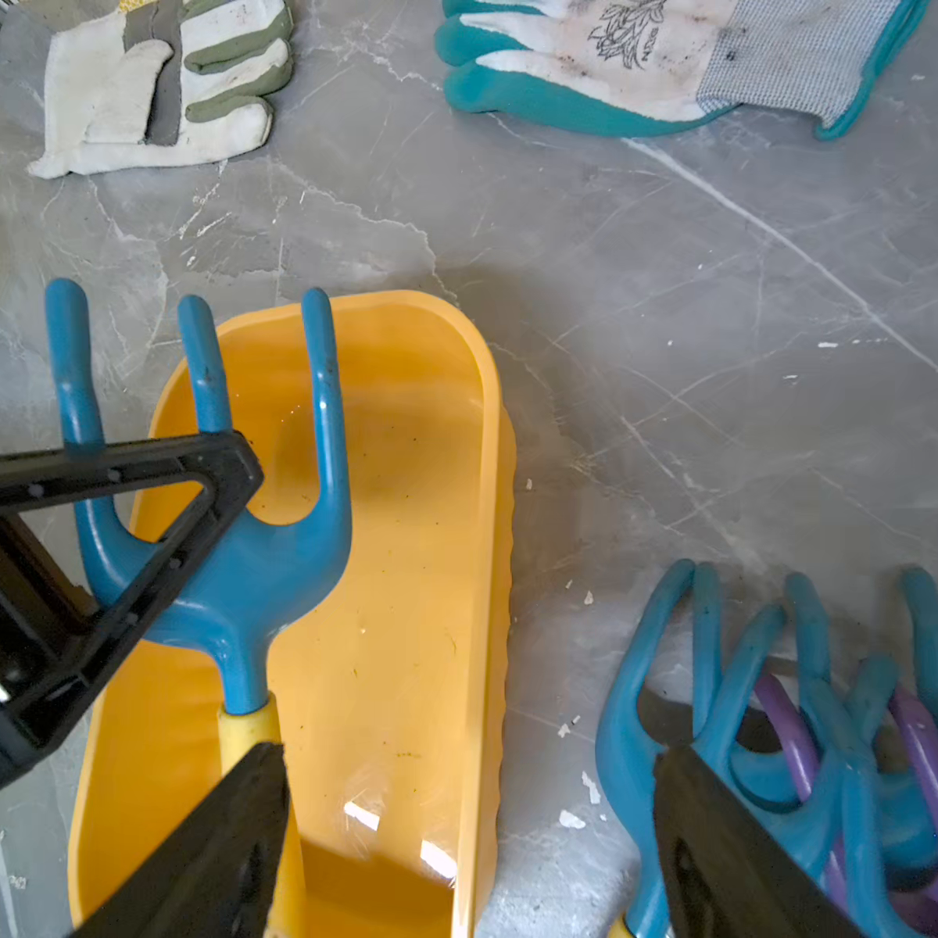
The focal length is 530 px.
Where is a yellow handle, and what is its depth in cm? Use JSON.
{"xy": [254, 724], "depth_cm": 15.9}
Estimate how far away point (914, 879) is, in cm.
15.1
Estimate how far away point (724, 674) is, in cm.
18.2
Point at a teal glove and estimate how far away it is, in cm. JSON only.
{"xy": [593, 66], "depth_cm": 26.0}
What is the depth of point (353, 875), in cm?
22.4
